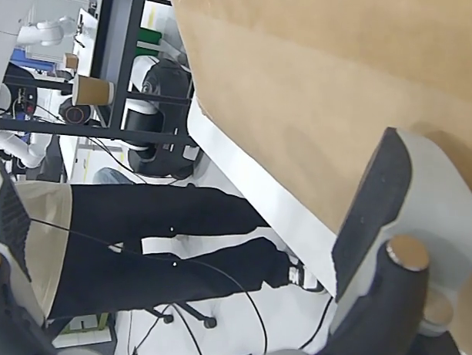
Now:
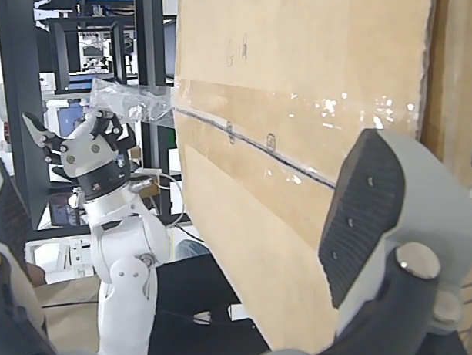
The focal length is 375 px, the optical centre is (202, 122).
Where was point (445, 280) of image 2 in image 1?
on the gripper
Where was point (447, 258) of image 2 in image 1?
on the gripper
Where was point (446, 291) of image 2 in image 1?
on the gripper
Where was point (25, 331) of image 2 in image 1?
on the gripper
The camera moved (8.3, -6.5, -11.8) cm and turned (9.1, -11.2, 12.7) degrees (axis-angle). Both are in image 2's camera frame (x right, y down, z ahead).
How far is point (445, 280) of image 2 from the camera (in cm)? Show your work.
Match in image 1: it moves with the camera, so can't triangulate
Estimated depth ≈ 7.7 cm
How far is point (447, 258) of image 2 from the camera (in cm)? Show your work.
Match in image 1: it moves with the camera, so can't triangulate
Estimated depth ≈ 7.7 cm
